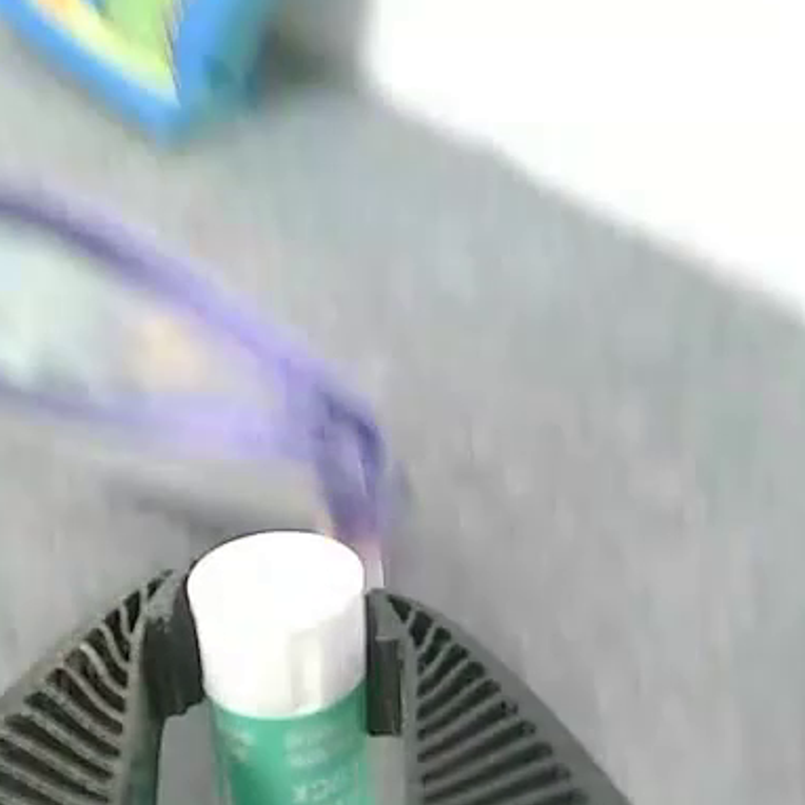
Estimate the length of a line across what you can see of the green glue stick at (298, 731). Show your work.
Real size ≈ 2.0 cm
Edges: (213, 735), (367, 729)
Size in the image = √((367 - 213)² + (735 - 729)²) = 154 px
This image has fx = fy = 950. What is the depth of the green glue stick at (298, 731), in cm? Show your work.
Depth = focal length × real size / size in the image = 950 × 2.0 / 154 = 12.3 cm
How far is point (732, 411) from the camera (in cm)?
44.5
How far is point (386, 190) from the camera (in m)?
0.544
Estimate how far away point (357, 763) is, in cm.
12.7
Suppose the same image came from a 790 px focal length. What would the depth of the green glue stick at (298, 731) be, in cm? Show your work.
Depth = focal length × real size / size in the image = 790 × 2.0 / 154 = 10.3 cm
